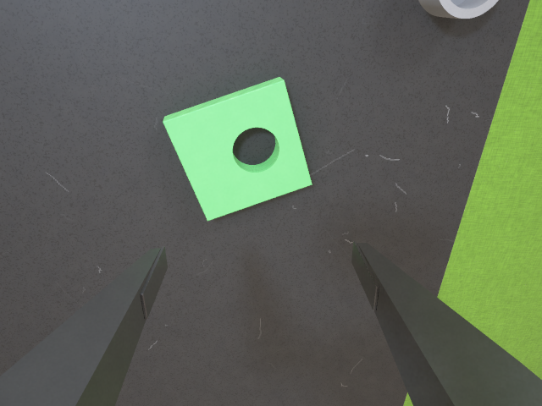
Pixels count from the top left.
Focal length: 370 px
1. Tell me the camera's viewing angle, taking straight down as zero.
29 deg
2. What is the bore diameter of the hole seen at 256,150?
3 centimetres
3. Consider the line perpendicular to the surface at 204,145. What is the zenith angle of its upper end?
0 deg
